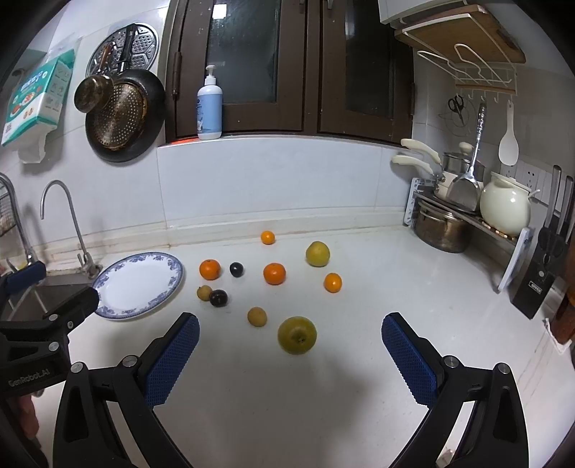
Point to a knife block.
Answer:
(543, 274)

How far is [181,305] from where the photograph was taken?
0.330 metres

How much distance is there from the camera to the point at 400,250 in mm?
524

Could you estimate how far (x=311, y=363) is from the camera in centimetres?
25.1

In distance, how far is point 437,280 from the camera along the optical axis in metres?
0.406

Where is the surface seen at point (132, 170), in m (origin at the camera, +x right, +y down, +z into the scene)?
(-0.372, -0.183, 0.403)

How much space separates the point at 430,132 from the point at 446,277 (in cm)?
47.1

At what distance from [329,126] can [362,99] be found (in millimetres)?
150

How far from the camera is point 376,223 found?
2.103 ft

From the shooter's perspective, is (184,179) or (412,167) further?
(412,167)

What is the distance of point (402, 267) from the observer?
1.497 ft

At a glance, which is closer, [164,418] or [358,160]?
[164,418]

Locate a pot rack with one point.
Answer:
(467, 223)

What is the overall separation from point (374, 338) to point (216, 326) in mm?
229

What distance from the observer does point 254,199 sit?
1.738 feet

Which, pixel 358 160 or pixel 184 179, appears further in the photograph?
pixel 358 160

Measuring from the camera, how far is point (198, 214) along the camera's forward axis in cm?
50.7

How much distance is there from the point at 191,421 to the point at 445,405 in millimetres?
240

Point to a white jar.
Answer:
(505, 209)

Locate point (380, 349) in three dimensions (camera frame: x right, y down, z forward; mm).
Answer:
(124, 141, 266)
